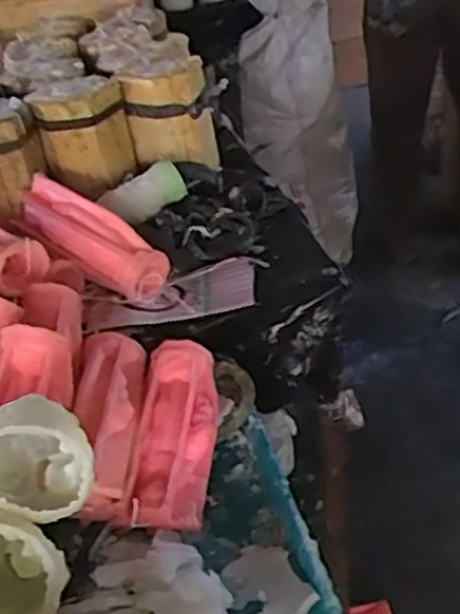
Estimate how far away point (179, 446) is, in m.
0.55
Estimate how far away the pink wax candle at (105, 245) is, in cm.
69.0
